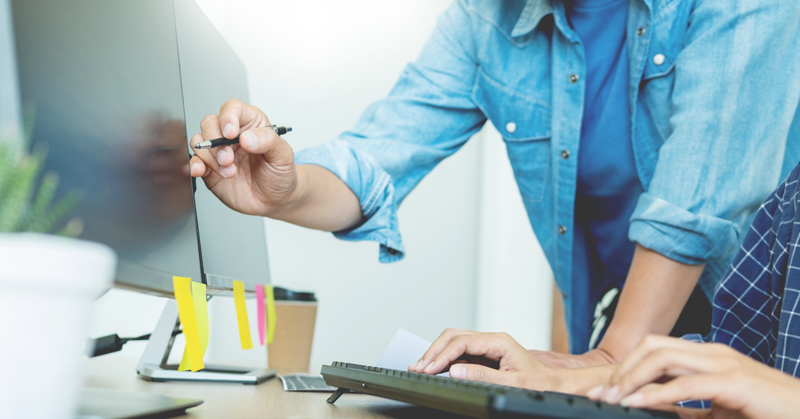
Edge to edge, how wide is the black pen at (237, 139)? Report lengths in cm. 1.1 centimetres
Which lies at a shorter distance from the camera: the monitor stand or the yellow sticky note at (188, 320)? The yellow sticky note
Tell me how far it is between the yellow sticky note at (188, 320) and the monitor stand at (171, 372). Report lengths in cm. 30.6 centimetres
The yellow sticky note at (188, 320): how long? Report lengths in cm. 10.8 centimetres
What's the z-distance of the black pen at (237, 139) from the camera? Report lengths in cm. 95.8 centimetres
